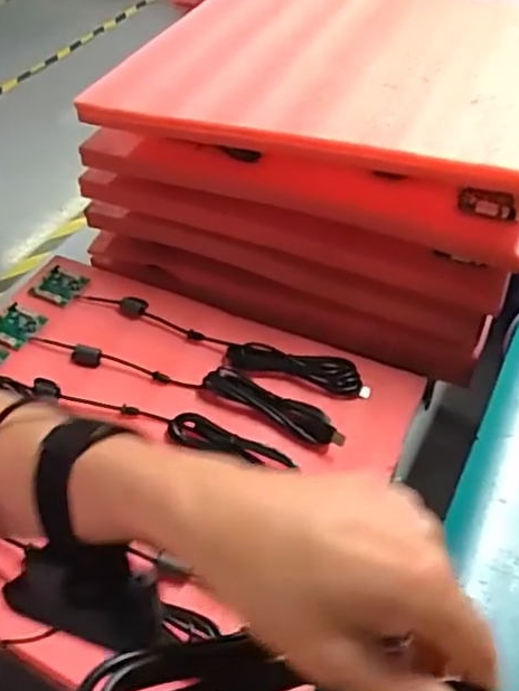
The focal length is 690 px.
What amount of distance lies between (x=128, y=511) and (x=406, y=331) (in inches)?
23.15

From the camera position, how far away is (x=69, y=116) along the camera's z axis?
2.589 meters

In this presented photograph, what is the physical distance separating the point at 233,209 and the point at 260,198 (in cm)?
3.6

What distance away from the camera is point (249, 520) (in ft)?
0.752

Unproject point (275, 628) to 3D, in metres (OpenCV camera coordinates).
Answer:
(0.004, 0.089, 0.221)

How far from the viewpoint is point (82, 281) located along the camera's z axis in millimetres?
872

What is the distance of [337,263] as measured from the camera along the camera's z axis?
77.4cm

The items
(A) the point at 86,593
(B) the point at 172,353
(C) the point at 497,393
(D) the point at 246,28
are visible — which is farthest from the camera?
(D) the point at 246,28

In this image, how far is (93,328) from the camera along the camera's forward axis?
2.708 feet

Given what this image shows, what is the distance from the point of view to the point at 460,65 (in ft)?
2.539

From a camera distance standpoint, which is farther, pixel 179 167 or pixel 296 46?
pixel 296 46

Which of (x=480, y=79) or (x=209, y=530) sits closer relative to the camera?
(x=209, y=530)

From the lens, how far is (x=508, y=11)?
2.899ft

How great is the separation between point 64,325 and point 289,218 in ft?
0.985

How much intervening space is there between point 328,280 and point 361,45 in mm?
302

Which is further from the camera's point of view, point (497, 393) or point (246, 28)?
point (246, 28)

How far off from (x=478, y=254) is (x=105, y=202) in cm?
43.6

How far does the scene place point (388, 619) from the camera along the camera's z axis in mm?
215

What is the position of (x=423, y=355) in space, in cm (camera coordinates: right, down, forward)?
(18.2, 1.0, 80.2)

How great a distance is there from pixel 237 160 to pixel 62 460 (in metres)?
0.525

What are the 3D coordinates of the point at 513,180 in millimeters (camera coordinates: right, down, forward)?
(223, -148, 637)

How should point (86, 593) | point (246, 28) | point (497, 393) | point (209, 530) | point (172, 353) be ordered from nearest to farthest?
point (209, 530)
point (86, 593)
point (497, 393)
point (172, 353)
point (246, 28)

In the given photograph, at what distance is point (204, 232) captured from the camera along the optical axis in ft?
2.649
